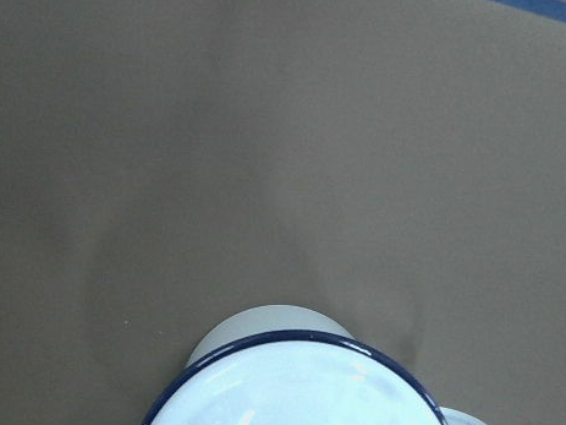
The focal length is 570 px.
pixel 14,45 z-depth: 27.1cm
straight-line distance pixel 465,251 to pixel 525,414: 8.8cm
pixel 100,158 range from camera: 27.3cm
pixel 100,158 to pixel 61,305 straight line: 7.4cm
viewer distance to pixel 363,50: 28.3cm
lens-to-pixel 465,251 distance: 28.5cm
range to pixel 37,53: 27.2cm
